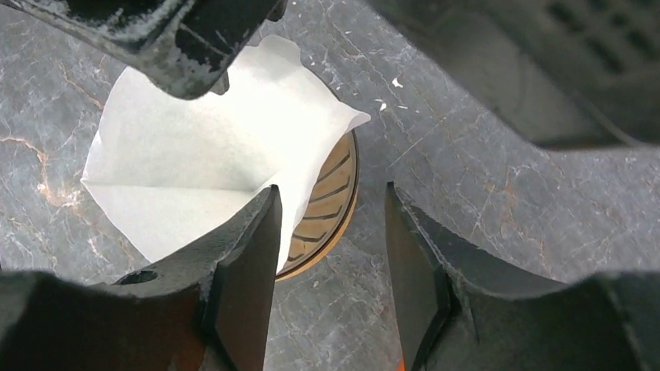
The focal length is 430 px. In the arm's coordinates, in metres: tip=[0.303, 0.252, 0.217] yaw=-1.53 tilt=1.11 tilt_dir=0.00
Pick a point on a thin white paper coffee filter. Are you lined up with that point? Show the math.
Thin white paper coffee filter: at (172, 168)
Where the gripper would land if lowered straight down: (320, 215)
Gap right in the image ~ -0.073 m
Gap up in the image ~ 0.020 m
Image right, in the arm's axes = (cos(yaw), sin(yaw)) = (cos(-1.53), sin(-1.53)) = (0.041, -0.999)
Image up, in the arm's axes = (-sin(yaw), cos(yaw)) = (0.999, 0.041)
Move = gap right * image right + gap up * image up = -0.073 * (0.041, -0.999) + 0.020 * (0.999, 0.041) = (0.017, 0.074) m
New position = tip + move = (0.303, 0.252) + (0.017, 0.074) = (0.320, 0.326) m
Length of the move = sqrt(0.017**2 + 0.074**2) = 0.076 m
Lined up (within 0.02 m)? 0.076 >= 0.02, so no
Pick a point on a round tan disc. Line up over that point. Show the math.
Round tan disc: at (316, 235)
Where the gripper would land if lowered straight down: (320, 215)
Gap right in the image ~ -0.001 m
Gap up in the image ~ -0.011 m
Image right, in the arm's axes = (cos(yaw), sin(yaw)) = (cos(-1.53), sin(-1.53)) = (0.041, -0.999)
Image up, in the arm's axes = (-sin(yaw), cos(yaw)) = (0.999, 0.041)
Move = gap right * image right + gap up * image up = -0.001 * (0.041, -0.999) + (-0.011) * (0.999, 0.041) = (-0.011, 0.001) m
New position = tip + move = (0.303, 0.252) + (-0.011, 0.001) = (0.292, 0.253) m
Length of the move = sqrt((-0.011)**2 + 0.001**2) = 0.011 m
Lined up to begin with (within 0.02 m)? 0.011 < 0.02, so yes
